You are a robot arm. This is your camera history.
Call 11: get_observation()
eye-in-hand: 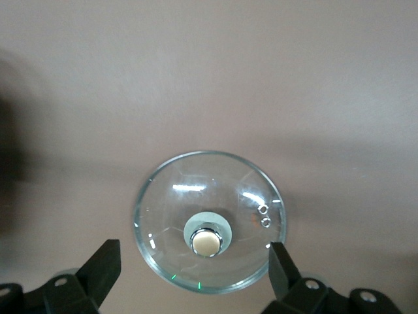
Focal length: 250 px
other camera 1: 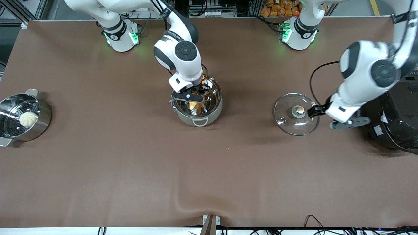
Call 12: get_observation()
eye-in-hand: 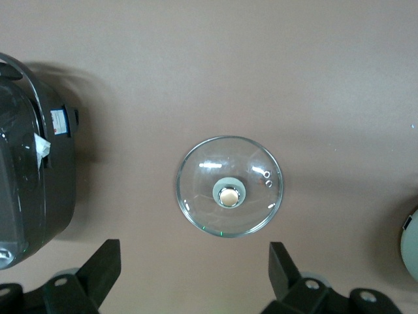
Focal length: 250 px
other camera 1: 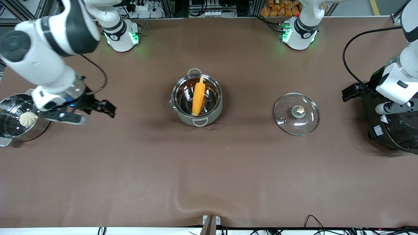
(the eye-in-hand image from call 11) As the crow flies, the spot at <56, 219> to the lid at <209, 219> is 26.2 cm.
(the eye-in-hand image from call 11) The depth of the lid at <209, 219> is 36.6 cm.
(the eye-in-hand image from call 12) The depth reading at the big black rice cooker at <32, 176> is 41.8 cm.
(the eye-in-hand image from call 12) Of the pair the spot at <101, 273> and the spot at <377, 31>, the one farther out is the spot at <377, 31>.
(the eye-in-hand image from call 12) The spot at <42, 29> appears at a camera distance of 52.6 cm.
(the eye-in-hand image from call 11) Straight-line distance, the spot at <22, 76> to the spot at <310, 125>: 43.6 cm.
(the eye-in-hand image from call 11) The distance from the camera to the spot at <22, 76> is 37.8 cm.
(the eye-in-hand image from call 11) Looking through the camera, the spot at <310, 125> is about 37.0 cm away.
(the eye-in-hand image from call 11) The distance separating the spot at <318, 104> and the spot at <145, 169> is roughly 27.5 cm.
